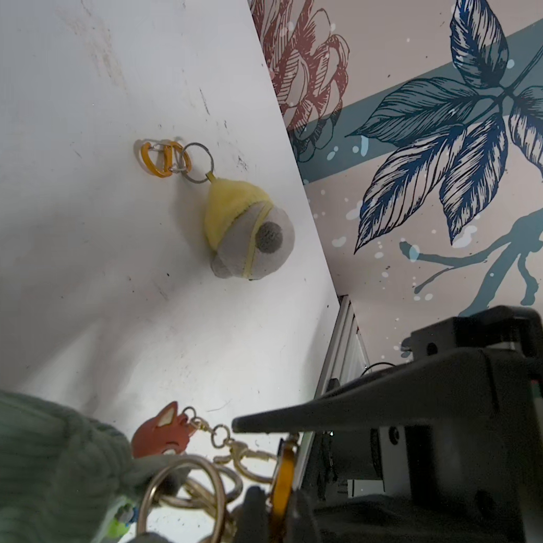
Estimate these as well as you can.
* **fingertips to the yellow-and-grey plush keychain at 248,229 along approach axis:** 19.7 centimetres.
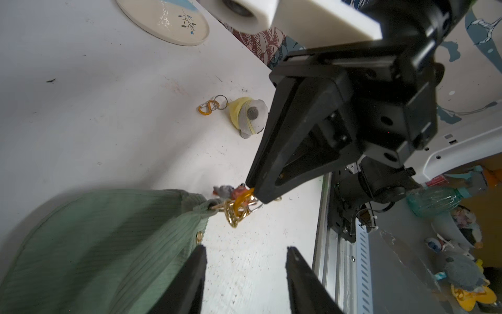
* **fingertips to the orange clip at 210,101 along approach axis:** 29.9 centimetres.
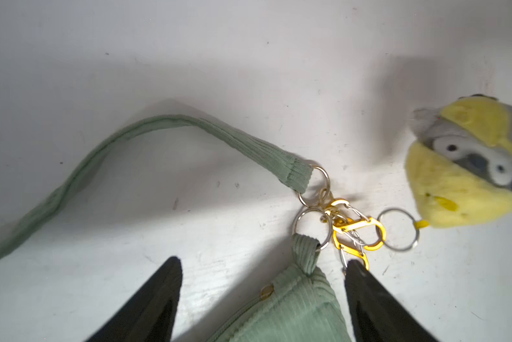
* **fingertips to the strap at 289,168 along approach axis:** 7.8 centimetres.
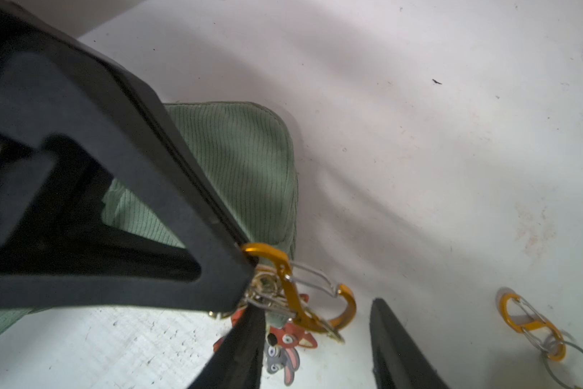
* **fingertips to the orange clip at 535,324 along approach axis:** 5.7 centimetres.
